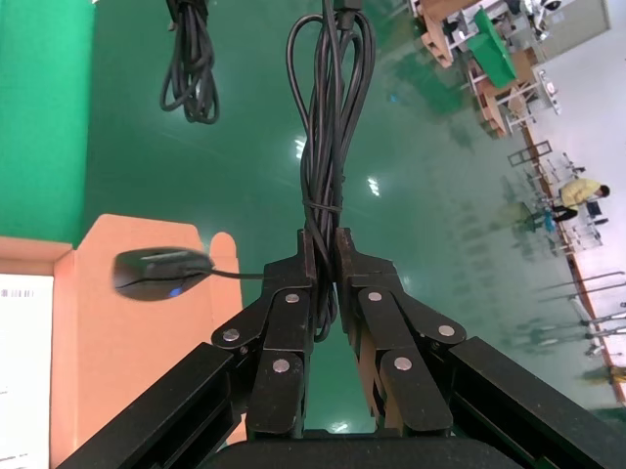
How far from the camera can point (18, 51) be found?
546 mm

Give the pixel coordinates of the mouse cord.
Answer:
(330,128)

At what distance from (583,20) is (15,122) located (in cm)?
506.2

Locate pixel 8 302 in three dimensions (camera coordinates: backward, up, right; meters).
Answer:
(-0.442, -0.073, -0.327)

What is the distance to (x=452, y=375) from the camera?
3.78 inches

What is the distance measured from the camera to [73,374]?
42.1 centimetres

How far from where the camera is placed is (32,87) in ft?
1.794

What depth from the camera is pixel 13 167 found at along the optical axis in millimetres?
497

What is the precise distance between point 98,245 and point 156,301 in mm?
93

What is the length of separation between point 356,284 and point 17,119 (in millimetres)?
575

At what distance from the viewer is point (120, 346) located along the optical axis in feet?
1.494

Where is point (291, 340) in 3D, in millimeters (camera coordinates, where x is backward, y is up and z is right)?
(-97, -24, -5)

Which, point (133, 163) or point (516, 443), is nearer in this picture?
point (516, 443)

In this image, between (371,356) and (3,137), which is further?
(3,137)

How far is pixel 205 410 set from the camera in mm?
87

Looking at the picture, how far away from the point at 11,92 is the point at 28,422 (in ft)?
1.304

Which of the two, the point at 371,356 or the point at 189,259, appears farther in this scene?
the point at 189,259

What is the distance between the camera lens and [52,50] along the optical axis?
0.585 metres
